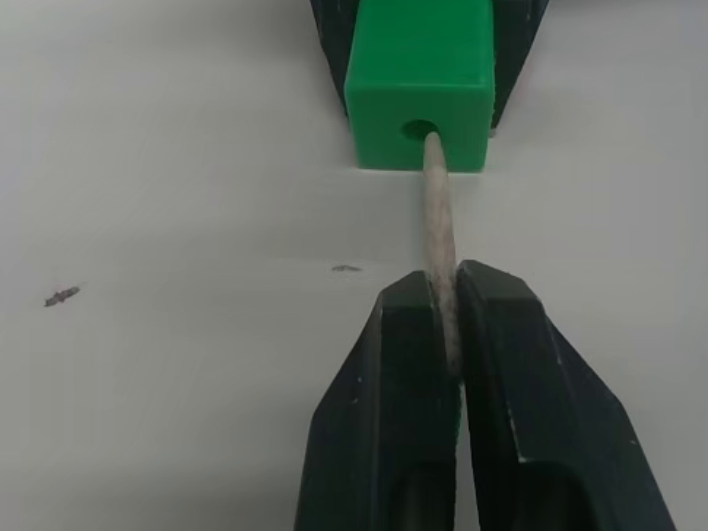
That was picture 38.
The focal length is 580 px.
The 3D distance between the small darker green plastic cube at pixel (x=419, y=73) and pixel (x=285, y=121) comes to 41 mm.
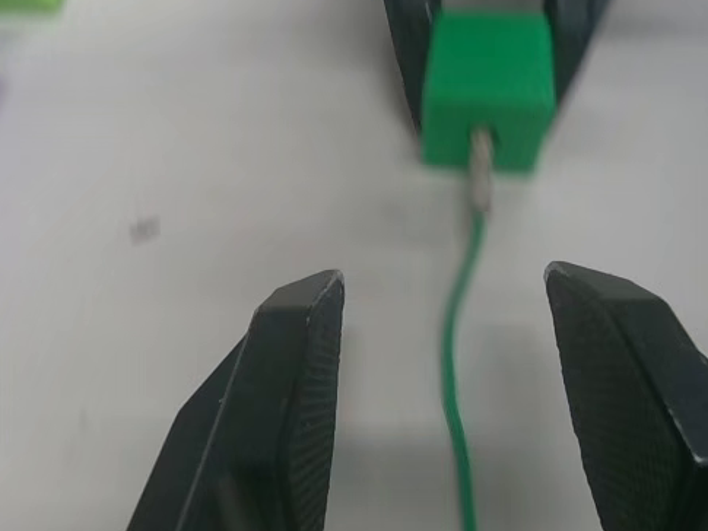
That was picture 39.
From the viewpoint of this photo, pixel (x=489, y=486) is 108 mm away.
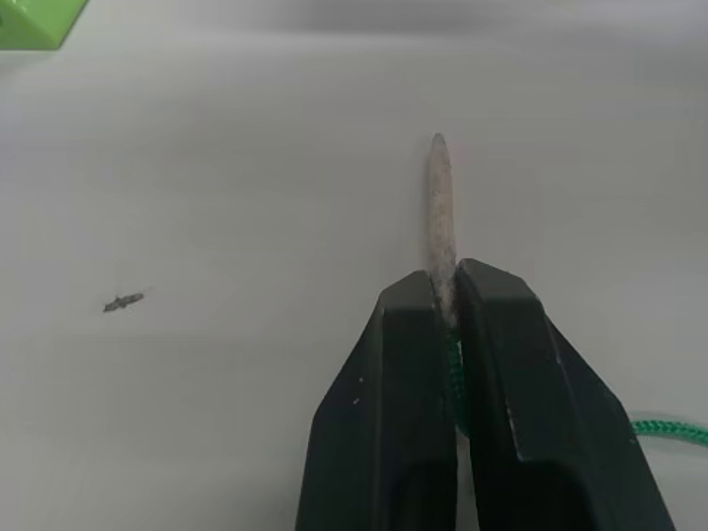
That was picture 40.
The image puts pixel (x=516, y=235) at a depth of 113 mm.
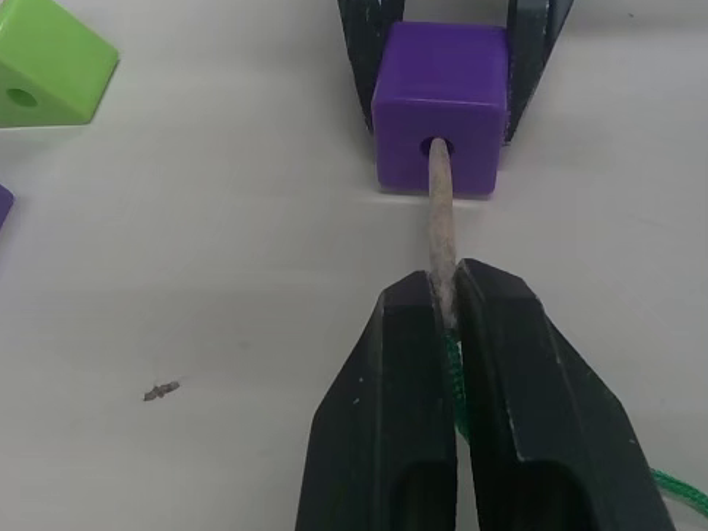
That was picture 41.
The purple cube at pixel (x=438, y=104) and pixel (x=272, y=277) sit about 52 mm from each other.
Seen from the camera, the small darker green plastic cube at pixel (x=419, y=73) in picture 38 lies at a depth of 106 mm.
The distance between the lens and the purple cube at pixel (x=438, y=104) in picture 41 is 116 mm.
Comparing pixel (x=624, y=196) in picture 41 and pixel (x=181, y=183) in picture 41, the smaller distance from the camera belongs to pixel (x=624, y=196) in picture 41.
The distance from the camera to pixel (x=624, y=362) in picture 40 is 99 mm.
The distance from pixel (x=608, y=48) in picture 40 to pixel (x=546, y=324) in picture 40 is 105 mm.
